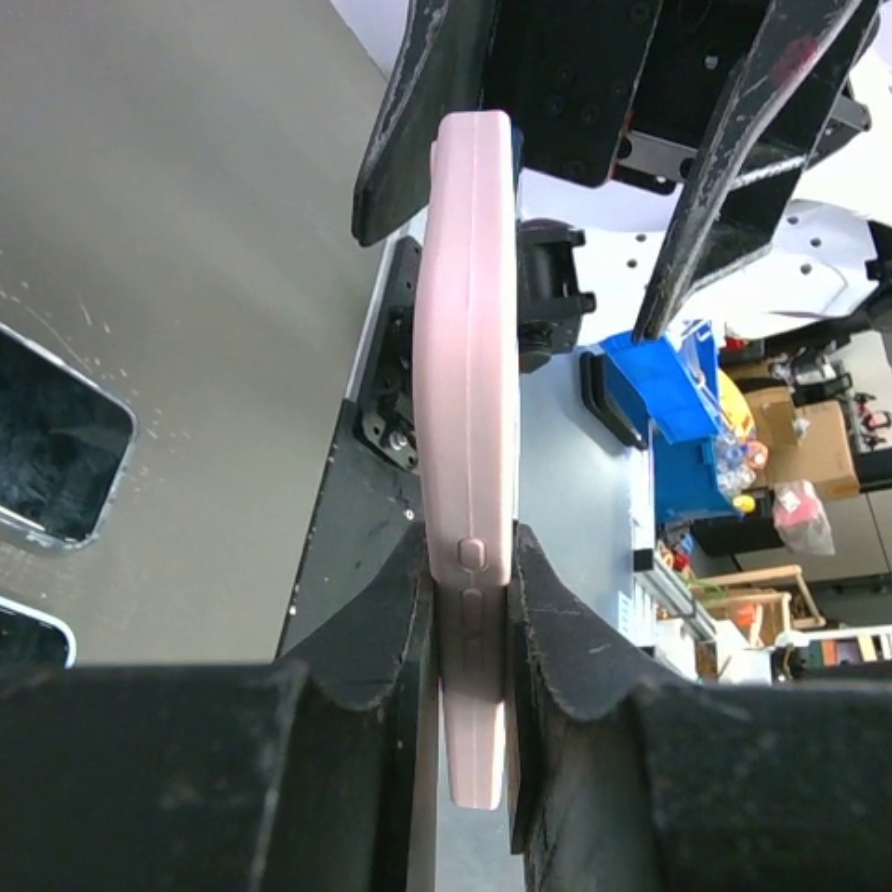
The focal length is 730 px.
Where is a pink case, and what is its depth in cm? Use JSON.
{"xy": [465, 314], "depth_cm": 8.4}
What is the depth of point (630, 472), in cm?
97.3
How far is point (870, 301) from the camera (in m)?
0.475
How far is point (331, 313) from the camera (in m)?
0.503
